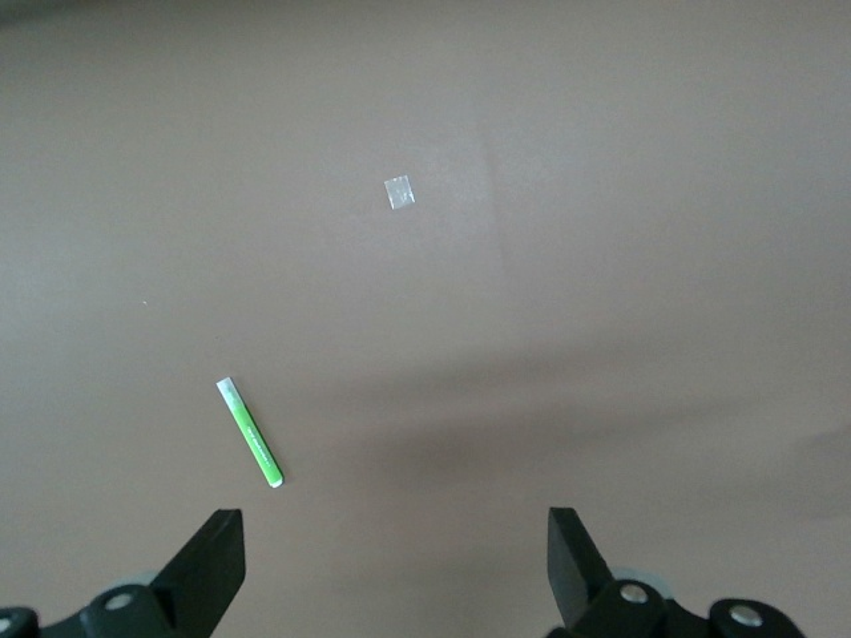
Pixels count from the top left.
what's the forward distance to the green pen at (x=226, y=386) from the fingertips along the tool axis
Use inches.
about 15.5 in
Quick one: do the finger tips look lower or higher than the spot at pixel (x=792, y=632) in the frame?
higher
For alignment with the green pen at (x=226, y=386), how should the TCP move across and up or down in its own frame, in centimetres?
left: 21.2 cm and down: 3.9 cm
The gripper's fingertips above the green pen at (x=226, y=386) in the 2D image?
no
